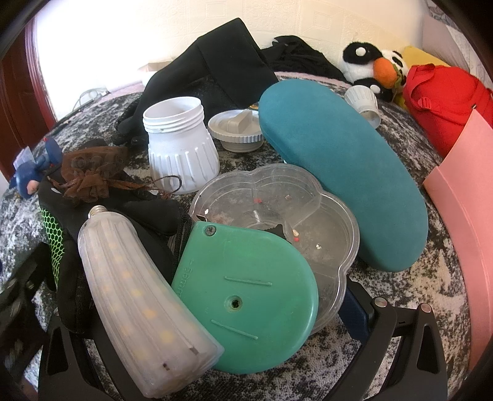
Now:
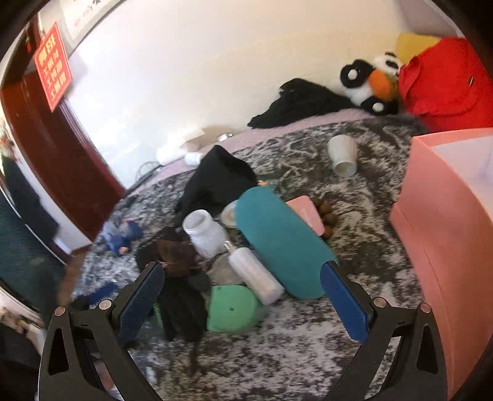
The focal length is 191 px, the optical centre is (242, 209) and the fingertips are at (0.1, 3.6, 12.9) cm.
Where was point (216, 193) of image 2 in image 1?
[213, 86]
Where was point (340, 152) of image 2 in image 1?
[365, 101]
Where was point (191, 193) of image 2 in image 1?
[169, 77]
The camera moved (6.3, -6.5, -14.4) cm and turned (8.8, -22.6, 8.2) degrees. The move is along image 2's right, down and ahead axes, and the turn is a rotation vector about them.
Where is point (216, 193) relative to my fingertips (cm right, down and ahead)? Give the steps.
Same point in image 1: (213, 86)
Lens distortion: too large to triangulate
Estimated depth ≈ 32.7 cm
Right of the camera = (x − centre x) × depth / focal length = (216 − 242) × 32.7 / 191 = -4.5 cm
Down from the camera = (y − centre y) × depth / focal length = (193 − 209) × 32.7 / 191 = -2.7 cm
Offset = (right, down, depth) − fingertips = (-4.5, -2.7, 32.7) − (0.1, 3.6, 12.9) = (-4.6, -6.3, 19.8) cm
Between the fingers? no
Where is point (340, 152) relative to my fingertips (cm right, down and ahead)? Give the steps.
Same point in image 1: (365, 101)
Lens distortion: too large to triangulate
Estimated depth ≈ 28.9 cm
Right of the camera ≈ 16.8 cm
Down from the camera ≈ -9.8 cm
Offset = (right, down, depth) − fingertips = (16.8, -9.8, 28.9) − (0.1, 3.6, 12.9) = (16.7, -13.4, 16.0) cm
Between the fingers? no
